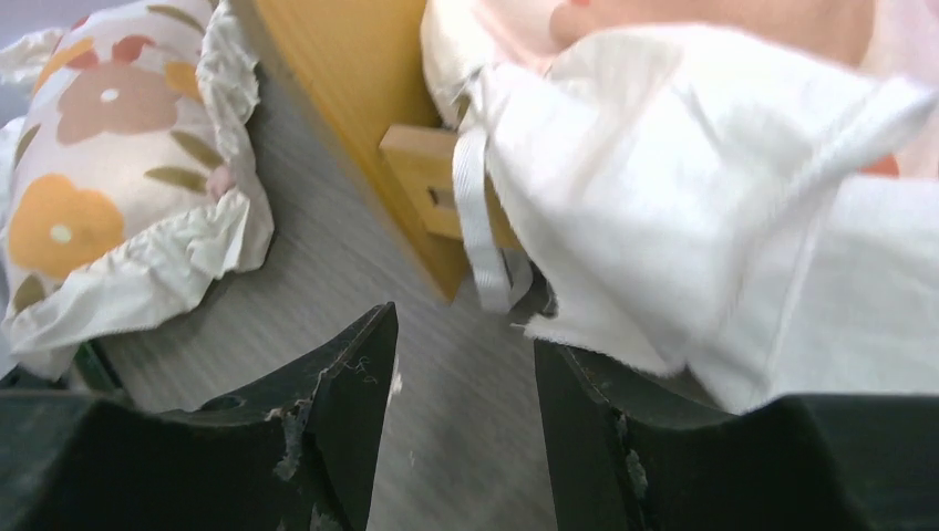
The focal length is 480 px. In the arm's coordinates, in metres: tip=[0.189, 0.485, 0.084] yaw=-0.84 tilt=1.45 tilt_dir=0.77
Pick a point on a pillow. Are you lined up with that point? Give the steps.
Pillow: pixel (138, 218)
Spot straight below the gripper: (507, 389)
Offset right in the image ≈ -0.183 m
Offset up in the image ≈ 0.088 m
Image right, in the arm's axes = (cos(yaw), sin(yaw)) = (cos(-0.84), sin(-0.84)) = (0.667, -0.745)
Image up, in the arm's axes = (-sin(yaw), cos(yaw)) = (0.745, 0.667)
Move = offset right × image right + offset up × image up = -0.183 × (0.667, -0.745) + 0.088 × (0.745, 0.667) = (-0.057, 0.195) m
Goal = tip + move = (0.189, 0.485) + (-0.057, 0.195) = (0.132, 0.680) m
Length of the move = √((-0.057)² + 0.195²) = 0.203 m
Lined up (within 0.02 m)? 0.203 ≥ 0.02, so no
